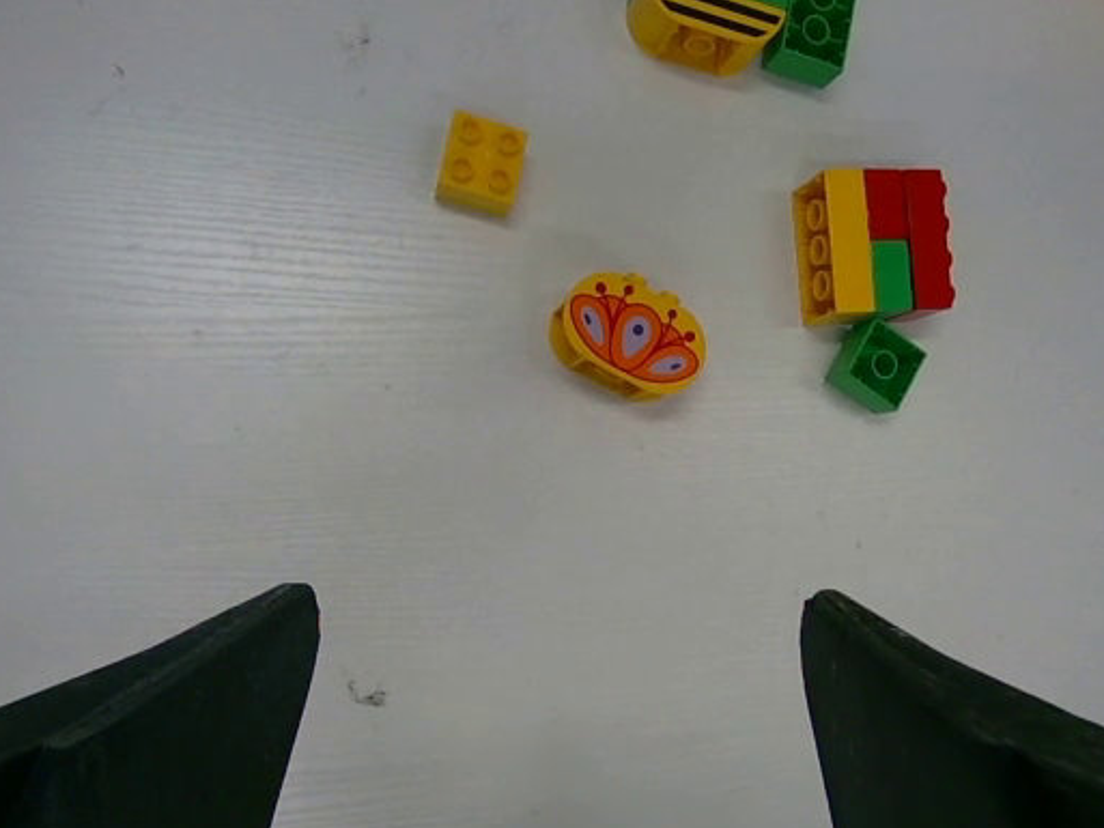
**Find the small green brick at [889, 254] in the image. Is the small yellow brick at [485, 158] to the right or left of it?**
Left

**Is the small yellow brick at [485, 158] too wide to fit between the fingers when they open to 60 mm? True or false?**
False

